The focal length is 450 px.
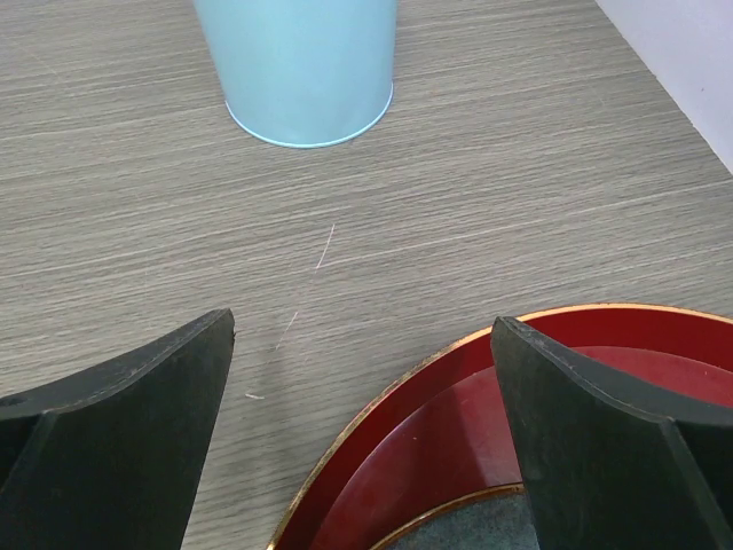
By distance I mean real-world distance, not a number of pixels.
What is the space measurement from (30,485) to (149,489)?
37 mm

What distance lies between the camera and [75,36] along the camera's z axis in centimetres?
32.5

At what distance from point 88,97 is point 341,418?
0.264 m

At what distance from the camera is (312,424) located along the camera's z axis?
189 mm

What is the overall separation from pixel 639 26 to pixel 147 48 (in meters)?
0.372

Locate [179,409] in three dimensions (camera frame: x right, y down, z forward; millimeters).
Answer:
(-47, 33, 110)

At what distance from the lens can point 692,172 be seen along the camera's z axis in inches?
10.47

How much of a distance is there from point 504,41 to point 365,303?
0.778ft

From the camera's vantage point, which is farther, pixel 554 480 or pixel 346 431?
pixel 346 431

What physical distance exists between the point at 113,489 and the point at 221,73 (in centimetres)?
22.8

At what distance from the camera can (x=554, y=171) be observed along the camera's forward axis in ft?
0.869

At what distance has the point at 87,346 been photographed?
206mm

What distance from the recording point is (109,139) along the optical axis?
0.887 ft

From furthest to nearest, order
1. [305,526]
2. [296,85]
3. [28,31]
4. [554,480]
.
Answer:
[28,31]
[296,85]
[305,526]
[554,480]

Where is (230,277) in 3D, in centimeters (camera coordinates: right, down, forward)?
(-6.9, 0.2, 22.4)

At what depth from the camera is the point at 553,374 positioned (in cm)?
10.2

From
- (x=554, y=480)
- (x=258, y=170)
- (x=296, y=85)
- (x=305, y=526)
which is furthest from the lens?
(x=258, y=170)

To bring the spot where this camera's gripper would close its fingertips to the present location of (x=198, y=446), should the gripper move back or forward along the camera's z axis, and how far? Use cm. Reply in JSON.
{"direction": "back", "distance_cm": 2.6}

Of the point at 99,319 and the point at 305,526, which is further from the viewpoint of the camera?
the point at 99,319

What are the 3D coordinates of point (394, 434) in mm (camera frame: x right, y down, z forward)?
(11, 64, 179)

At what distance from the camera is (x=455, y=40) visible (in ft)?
1.071

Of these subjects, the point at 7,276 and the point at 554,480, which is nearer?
the point at 554,480

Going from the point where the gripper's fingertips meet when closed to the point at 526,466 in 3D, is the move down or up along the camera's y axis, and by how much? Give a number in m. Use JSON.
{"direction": "down", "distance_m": 0.034}

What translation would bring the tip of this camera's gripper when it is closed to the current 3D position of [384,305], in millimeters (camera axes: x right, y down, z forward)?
(11, -3, 68)

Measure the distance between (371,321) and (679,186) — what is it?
0.662 feet

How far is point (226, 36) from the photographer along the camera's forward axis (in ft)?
0.717

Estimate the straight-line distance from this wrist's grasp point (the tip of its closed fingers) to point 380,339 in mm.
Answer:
61
